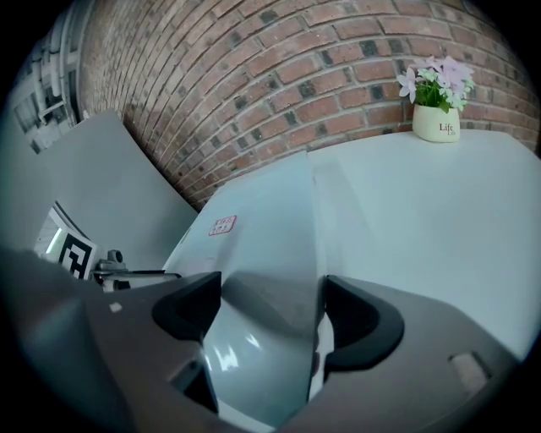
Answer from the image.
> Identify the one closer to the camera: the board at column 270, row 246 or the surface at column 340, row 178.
The board at column 270, row 246.
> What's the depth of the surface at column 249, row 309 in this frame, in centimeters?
7.1 cm.
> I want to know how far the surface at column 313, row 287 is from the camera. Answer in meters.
0.064 m.
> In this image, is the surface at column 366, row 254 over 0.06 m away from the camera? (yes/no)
Yes.
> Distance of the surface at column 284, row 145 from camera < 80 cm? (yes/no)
Yes.
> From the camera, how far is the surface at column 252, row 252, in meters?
0.099 m.
